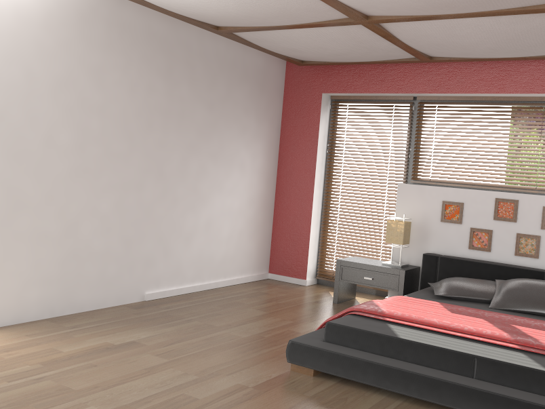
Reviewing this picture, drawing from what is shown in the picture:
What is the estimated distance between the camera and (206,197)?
5820mm

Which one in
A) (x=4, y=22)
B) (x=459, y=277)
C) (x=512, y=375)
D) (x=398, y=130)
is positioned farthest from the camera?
(x=398, y=130)

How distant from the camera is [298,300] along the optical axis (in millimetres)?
5762

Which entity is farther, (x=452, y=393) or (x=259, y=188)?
(x=259, y=188)

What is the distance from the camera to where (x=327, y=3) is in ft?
13.1

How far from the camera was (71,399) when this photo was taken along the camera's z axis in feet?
9.94

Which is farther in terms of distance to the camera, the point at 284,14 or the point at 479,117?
the point at 479,117

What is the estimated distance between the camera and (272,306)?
544 cm

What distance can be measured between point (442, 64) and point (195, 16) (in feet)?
8.13

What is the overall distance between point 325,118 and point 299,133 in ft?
1.07

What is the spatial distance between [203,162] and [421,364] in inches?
121

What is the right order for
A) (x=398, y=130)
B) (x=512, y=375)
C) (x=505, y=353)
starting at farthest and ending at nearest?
(x=398, y=130), (x=505, y=353), (x=512, y=375)

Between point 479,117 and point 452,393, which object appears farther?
point 479,117

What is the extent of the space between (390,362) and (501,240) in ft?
8.06

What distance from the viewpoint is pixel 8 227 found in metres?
4.15

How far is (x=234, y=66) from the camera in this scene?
19.6ft

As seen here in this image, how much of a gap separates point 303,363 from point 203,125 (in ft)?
9.15

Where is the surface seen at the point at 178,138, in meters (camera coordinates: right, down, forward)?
(-0.84, -0.60, 5.42)

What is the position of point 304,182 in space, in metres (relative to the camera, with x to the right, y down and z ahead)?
(0.35, -0.24, 6.59)

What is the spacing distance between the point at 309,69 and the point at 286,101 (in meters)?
0.44

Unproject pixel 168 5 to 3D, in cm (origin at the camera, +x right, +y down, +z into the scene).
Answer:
(-76, -146, 441)

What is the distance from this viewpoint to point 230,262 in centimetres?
625

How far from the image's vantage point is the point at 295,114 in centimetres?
666
